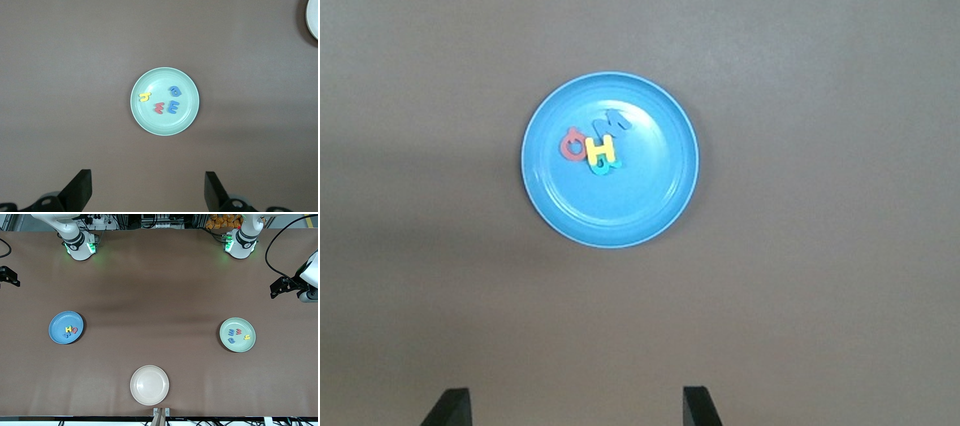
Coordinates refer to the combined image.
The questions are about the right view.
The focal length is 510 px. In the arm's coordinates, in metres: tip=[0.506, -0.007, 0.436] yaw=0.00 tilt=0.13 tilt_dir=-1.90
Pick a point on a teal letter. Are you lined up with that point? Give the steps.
Teal letter: pixel (605, 168)
Spot straight below the gripper: (611, 186)
Gap right in the image ~ -0.007 m
Gap up in the image ~ 0.022 m
Image right, in the arm's axes = (cos(yaw), sin(yaw)) = (cos(0.00), sin(0.00)) = (1.000, 0.000)
Image up, in the arm's axes = (-sin(yaw), cos(yaw)) = (0.000, 1.000)
Move = gap right * image right + gap up * image up = -0.007 * (1.000, 0.000) + 0.022 * (0.000, 1.000) = (-0.007, 0.022) m
Goal = tip + move = (0.506, -0.007) + (-0.007, 0.022) = (0.499, 0.015) m
Length of the move = sqrt((-0.007)**2 + 0.022**2) = 0.023 m
Lined up (within 0.02 m)? 0.023 >= 0.02, so no
